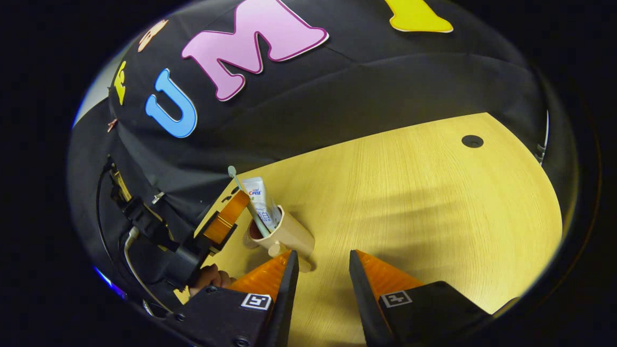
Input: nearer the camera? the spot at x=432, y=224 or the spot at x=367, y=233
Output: the spot at x=432, y=224
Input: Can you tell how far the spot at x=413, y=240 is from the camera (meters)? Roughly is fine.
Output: approx. 0.19 metres
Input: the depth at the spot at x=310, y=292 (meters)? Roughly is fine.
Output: approx. 0.20 metres
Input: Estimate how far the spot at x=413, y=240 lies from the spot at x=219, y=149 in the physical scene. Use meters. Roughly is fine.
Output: approx. 0.72 metres
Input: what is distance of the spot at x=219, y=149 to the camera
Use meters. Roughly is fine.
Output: approx. 0.64 metres
